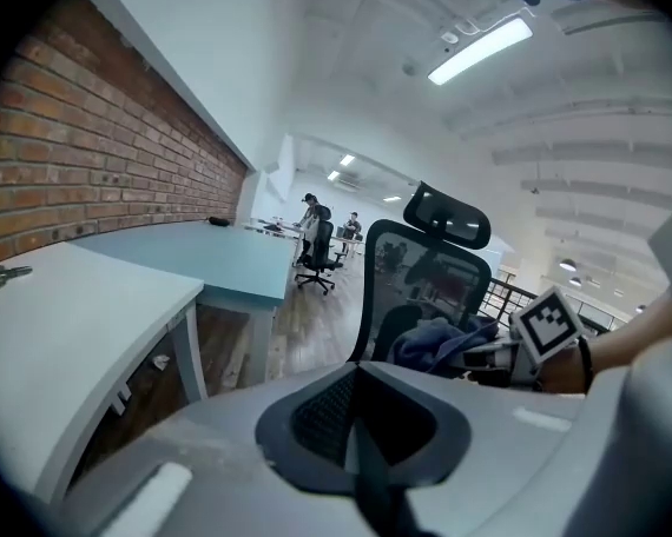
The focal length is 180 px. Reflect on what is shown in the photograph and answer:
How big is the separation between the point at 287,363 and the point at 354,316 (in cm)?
117.2

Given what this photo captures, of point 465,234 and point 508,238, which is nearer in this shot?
point 465,234

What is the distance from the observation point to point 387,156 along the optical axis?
2.354 meters

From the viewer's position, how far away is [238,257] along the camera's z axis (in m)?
0.665

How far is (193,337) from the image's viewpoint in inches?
14.93

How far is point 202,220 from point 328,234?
145.9 centimetres

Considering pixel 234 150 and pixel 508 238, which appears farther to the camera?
pixel 508 238

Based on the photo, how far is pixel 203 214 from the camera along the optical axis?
1.301m

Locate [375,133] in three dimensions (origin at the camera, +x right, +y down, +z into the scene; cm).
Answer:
(54.6, -201.3, 222.6)

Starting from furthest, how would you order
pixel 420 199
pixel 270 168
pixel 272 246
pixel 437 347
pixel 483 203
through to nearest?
pixel 483 203
pixel 270 168
pixel 272 246
pixel 420 199
pixel 437 347

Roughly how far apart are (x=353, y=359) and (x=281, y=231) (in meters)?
1.818

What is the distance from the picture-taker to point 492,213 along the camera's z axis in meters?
3.053

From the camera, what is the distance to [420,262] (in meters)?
0.544

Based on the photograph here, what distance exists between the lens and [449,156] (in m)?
2.512

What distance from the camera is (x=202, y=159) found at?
101.8cm

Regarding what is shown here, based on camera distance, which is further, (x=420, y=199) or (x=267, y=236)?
(x=267, y=236)

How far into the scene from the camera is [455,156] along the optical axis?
8.299 ft

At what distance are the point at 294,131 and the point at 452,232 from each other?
247.5cm

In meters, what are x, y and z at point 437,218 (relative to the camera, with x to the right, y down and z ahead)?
(0.352, -0.178, 0.547)

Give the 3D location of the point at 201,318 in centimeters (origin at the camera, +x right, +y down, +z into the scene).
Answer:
(-112.3, 40.1, 125.9)

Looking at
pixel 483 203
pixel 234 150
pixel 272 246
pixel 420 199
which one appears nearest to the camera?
pixel 420 199

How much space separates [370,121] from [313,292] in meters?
2.676

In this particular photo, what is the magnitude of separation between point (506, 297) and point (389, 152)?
9.286ft
